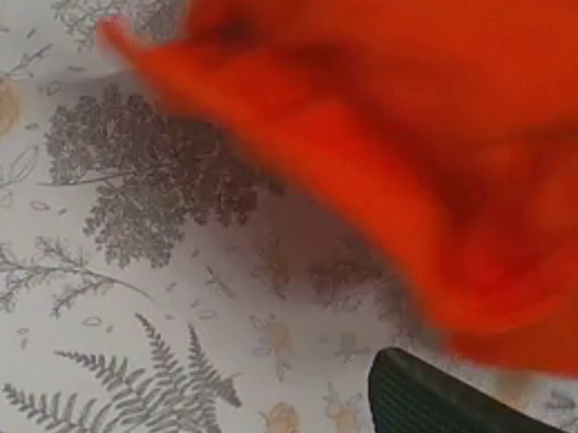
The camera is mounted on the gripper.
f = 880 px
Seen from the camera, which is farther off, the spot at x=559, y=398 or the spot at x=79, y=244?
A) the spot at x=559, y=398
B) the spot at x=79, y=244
A
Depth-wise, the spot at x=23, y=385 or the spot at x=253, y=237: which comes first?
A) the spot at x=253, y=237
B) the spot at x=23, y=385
B
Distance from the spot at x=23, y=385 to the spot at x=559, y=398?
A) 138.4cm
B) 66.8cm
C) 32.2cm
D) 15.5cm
C
